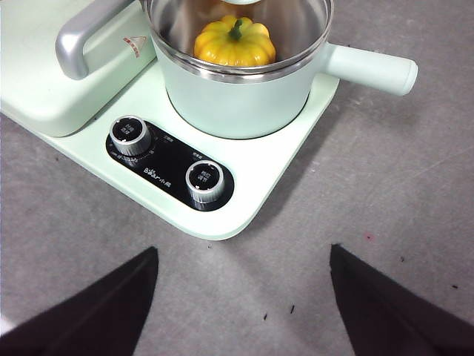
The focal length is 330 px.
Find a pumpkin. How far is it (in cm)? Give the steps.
Pixel: (235, 44)
Endpoints: (196, 37), (272, 44)
Size in pixels = sqrt((272 - 196)**2 + (44 - 37)**2) = 76 px
Actual size ~ 7.3 cm
Distance = focal length * actual size / size in pixels = 330 * 7.3 / 76 = 31.7 cm
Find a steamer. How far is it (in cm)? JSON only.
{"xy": [244, 100], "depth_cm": 27.6}
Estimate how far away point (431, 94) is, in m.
0.432
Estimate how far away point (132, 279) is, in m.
0.098
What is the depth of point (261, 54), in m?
0.314
